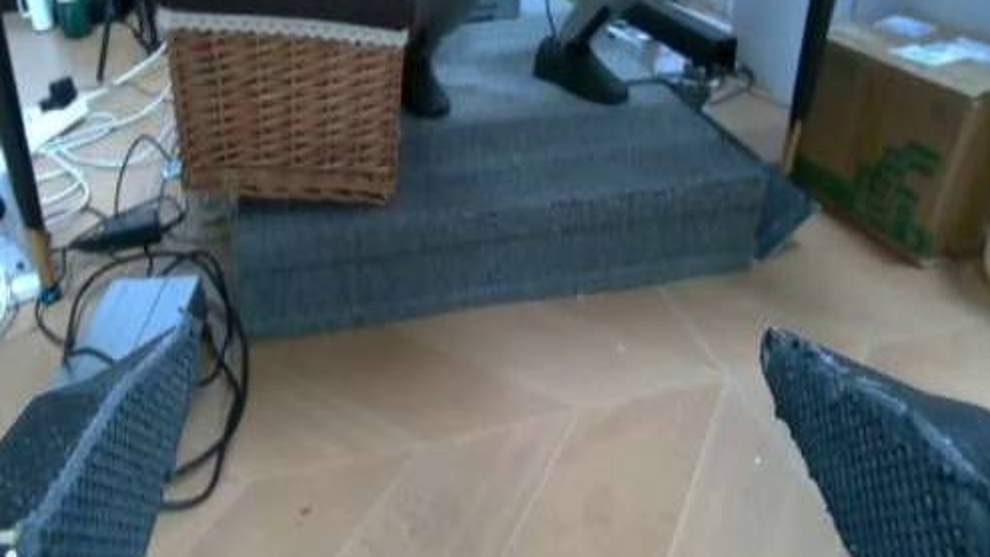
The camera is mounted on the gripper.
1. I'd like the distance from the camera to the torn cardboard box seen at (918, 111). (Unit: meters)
0.947 m.
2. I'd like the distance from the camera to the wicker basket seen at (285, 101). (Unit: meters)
0.843 m.
